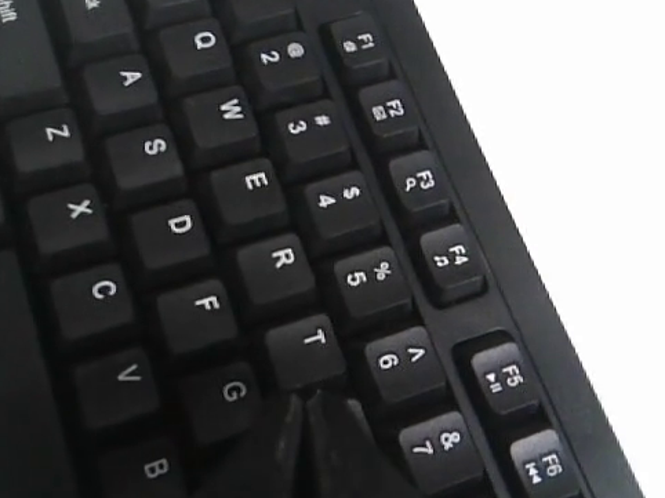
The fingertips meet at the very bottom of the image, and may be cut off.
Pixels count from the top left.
Q1. How far must the end effector travel sideways and vertically to aim directly at the keys @ 173,247? I need it in inches. Reply in plain English.
A1. Move 1.1 in to the left and 1.2 in up.

Q2. How much further along its pointing direction must the tool tip go to reach the level of the keys @ 173,247? I need it in inches. Reply in plain English.
A2. That'd be 1.5 in.

